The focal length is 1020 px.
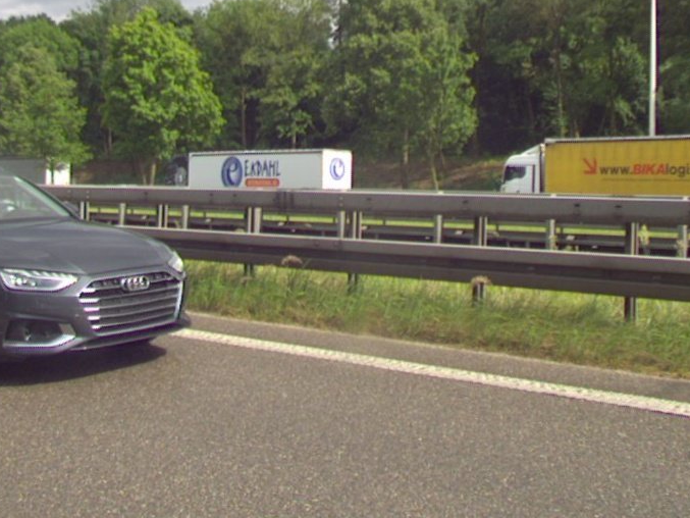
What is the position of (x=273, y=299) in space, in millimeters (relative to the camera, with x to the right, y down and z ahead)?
(-677, 355, 9483)

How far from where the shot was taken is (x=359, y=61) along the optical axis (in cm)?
6492

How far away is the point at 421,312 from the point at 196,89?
152ft

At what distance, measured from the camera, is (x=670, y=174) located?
45559 mm

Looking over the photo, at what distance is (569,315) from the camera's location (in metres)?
8.42

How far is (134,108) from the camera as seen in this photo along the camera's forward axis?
5204 cm

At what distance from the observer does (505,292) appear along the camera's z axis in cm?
889

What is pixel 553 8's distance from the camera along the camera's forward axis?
66.7m

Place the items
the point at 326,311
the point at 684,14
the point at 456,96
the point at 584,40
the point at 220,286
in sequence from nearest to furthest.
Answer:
the point at 326,311 → the point at 220,286 → the point at 456,96 → the point at 684,14 → the point at 584,40

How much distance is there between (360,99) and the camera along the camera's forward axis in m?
64.4

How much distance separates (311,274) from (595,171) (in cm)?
4072

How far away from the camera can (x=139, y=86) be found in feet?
170

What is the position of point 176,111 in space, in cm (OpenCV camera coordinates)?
(-887, -749, 5236)

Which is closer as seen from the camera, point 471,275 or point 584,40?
point 471,275

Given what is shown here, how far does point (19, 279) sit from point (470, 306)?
13.3 ft

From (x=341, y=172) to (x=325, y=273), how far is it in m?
55.1

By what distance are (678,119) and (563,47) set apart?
45.7 feet

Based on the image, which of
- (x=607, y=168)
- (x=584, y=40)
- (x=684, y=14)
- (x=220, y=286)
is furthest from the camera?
(x=584, y=40)

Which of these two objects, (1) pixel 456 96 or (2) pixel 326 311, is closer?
(2) pixel 326 311

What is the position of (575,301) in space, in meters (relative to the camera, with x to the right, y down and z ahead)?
(1.89, 0.32, 8.72)

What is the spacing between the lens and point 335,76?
68.2m

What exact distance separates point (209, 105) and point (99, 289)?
4926cm

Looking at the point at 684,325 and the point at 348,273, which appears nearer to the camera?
the point at 684,325
